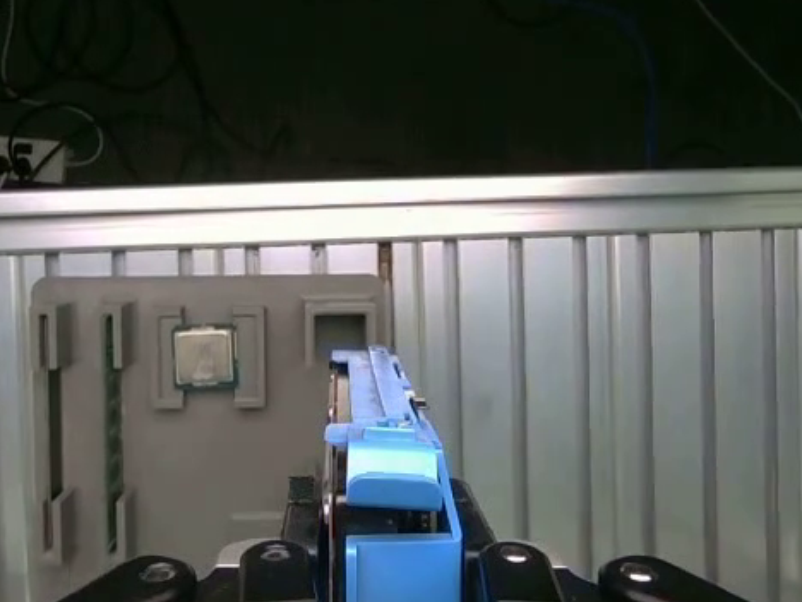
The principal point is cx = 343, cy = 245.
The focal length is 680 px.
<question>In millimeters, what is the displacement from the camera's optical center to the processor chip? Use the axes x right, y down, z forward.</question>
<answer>(-76, 64, 385)</answer>
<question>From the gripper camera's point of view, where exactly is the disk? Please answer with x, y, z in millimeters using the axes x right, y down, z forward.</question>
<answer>(8, 40, 159)</answer>
